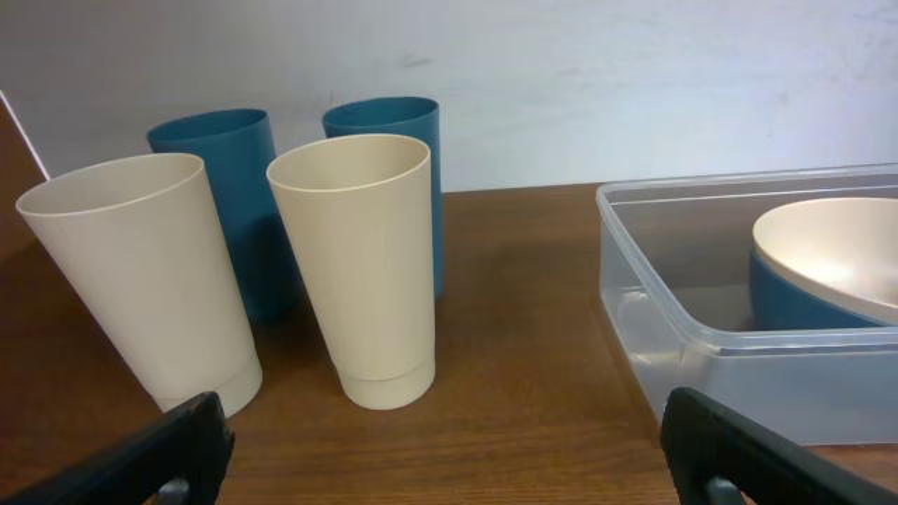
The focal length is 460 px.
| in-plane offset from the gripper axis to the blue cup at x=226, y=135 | Left 6.3 inches, up 0.2 inches. |
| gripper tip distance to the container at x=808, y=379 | 8.8 inches. |
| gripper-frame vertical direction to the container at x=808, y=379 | Down. |
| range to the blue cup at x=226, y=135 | 12.8 inches. |
